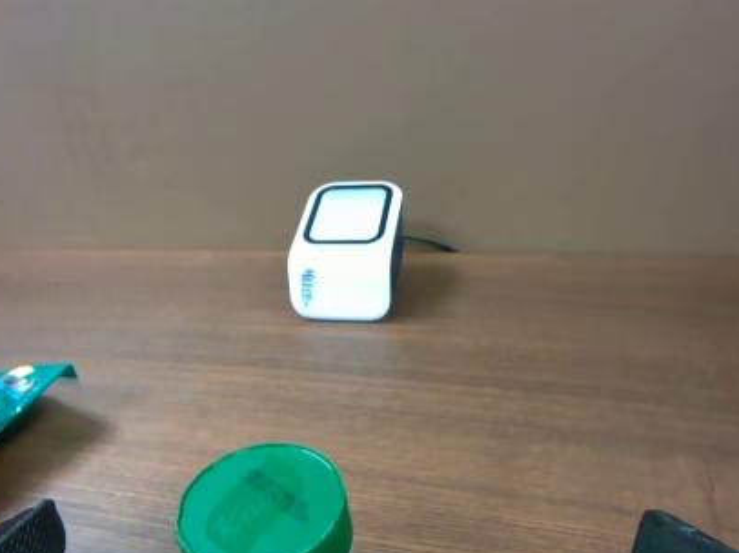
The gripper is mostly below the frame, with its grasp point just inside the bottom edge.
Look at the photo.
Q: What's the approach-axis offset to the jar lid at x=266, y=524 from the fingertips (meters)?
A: 0.092 m
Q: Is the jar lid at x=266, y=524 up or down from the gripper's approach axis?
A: down
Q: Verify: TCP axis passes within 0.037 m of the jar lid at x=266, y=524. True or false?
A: false
